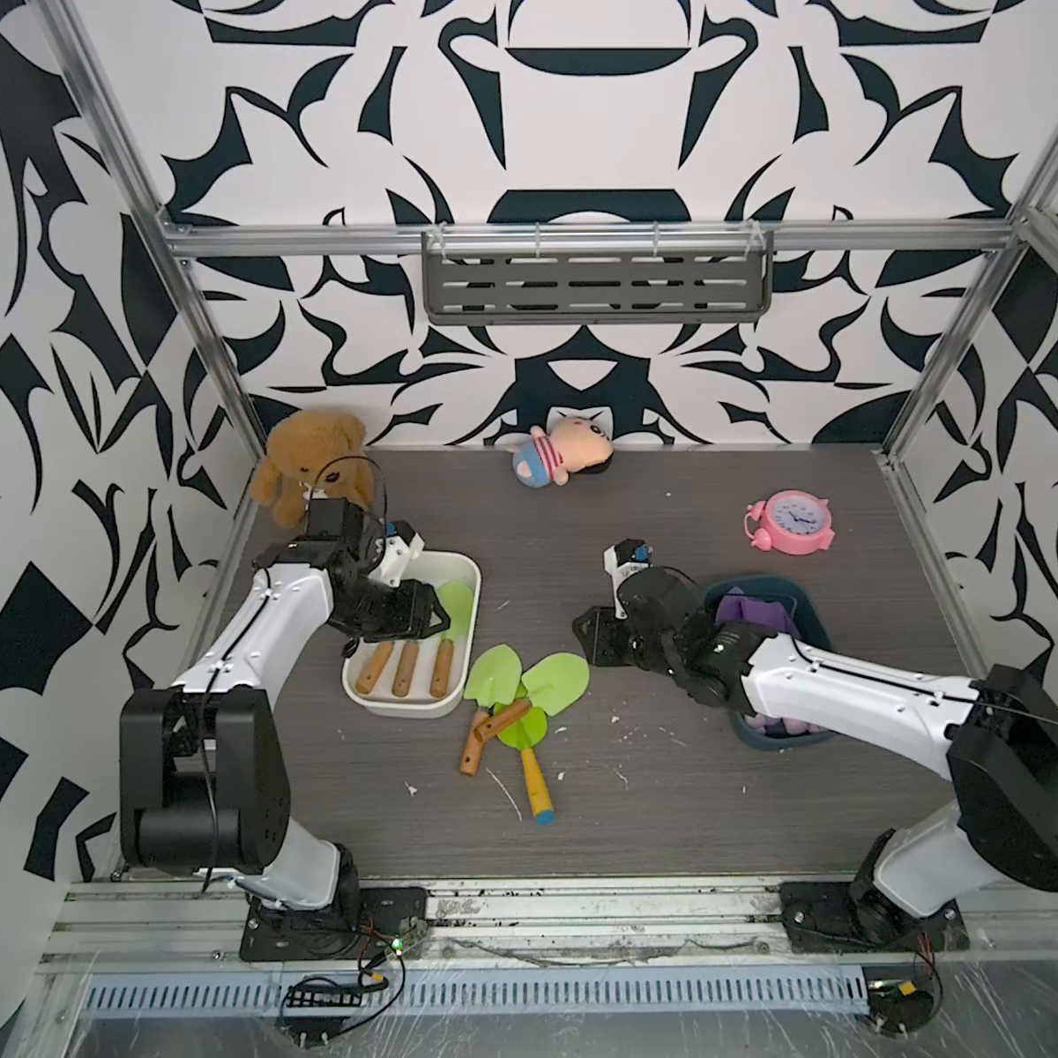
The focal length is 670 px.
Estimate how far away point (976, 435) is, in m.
1.055
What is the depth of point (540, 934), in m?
0.748
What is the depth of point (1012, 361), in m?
0.968
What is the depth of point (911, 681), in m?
0.512
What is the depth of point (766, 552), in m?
1.087
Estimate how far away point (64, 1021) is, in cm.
69.9
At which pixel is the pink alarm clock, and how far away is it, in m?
(791, 520), 1.097 m
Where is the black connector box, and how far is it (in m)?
(895, 1003), 0.727 m
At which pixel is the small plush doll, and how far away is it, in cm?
(577, 444), 113.4 cm
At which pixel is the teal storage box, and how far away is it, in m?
(810, 624), 0.958 m
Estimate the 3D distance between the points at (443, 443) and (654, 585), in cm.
71.1
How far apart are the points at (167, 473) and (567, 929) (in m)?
0.824
